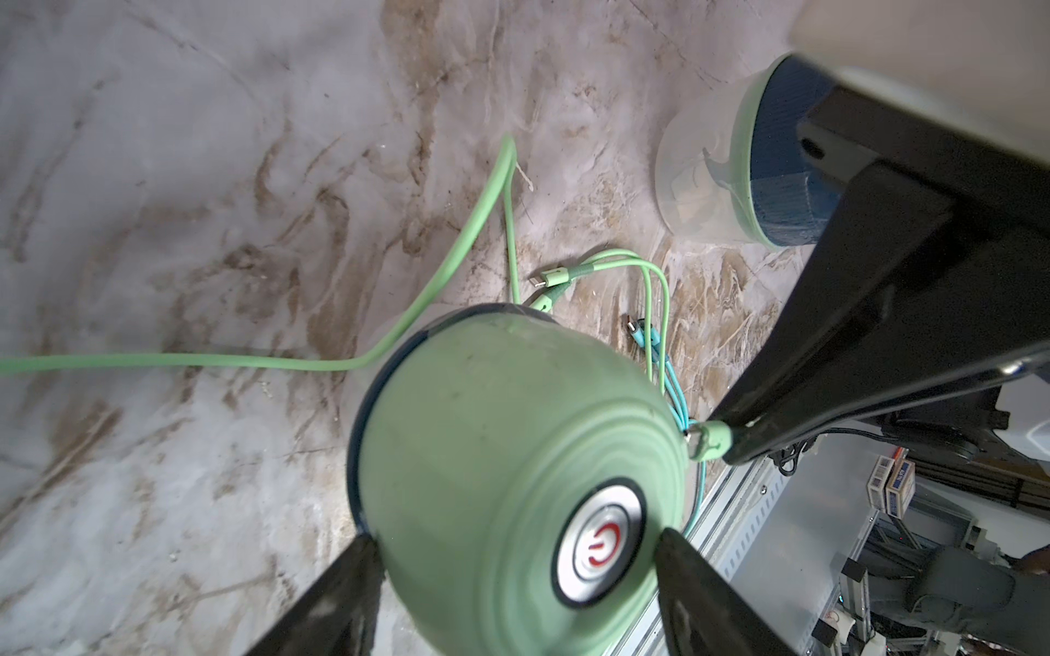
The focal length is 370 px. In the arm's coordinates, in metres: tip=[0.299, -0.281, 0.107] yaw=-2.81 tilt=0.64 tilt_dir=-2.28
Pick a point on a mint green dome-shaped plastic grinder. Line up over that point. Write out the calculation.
Mint green dome-shaped plastic grinder: at (515, 472)
Where the gripper would land: (519, 549)
Error right in the picture: about -0.011 m
Error up in the picture: about 0.031 m
Picture right, in the arm's axes = (cos(yaw), sin(yaw)) = (cos(-2.81), sin(-2.81)) = (-0.946, -0.326)
Picture up, in the arm's axes = (-sin(yaw), cos(yaw)) = (0.326, -0.946)
Move = error right * picture right + error up * picture up = -0.011 * (-0.946, -0.326) + 0.031 * (0.326, -0.946) = (0.021, -0.026) m
Goal = tip + move = (0.299, -0.281) + (0.021, -0.026) = (0.320, -0.307) m
Length of the move = sqrt(0.021^2 + (-0.026)^2) = 0.033 m
Lined up before moving (within 0.02 m)? 0.033 >= 0.02, so no
